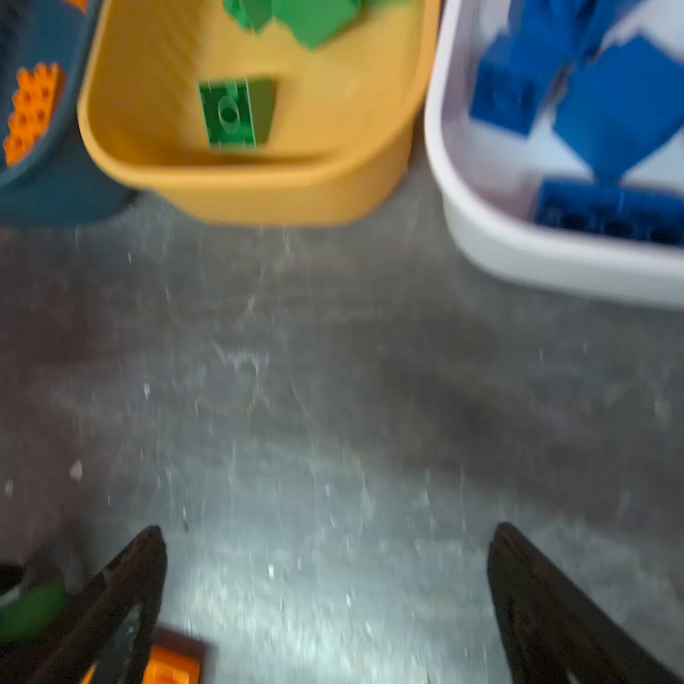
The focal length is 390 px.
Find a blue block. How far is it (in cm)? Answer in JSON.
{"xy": [634, 98], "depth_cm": 15.3}
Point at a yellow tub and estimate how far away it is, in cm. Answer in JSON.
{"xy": [330, 165], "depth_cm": 14.4}
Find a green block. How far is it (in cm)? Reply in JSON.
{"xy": [239, 101], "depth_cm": 21.1}
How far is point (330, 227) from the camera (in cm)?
21.3
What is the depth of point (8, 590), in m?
0.202
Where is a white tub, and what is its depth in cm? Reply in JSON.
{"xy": [478, 155], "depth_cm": 19.6}
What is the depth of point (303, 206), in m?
0.176
